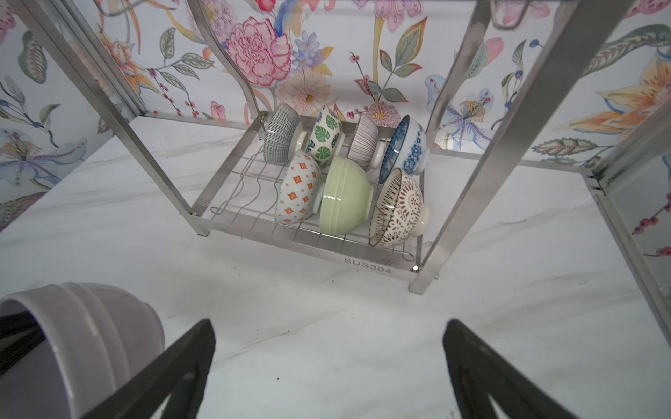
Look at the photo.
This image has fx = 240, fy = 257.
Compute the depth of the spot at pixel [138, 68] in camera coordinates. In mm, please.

Around 630 millimetres

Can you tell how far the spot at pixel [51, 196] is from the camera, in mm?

Around 517 millimetres

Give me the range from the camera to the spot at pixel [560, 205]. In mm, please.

Around 427 millimetres

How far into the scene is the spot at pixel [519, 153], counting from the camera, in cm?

Around 15.8 centimetres

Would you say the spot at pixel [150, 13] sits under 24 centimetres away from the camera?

No

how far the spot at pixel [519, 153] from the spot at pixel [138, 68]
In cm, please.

Around 84.8 centimetres

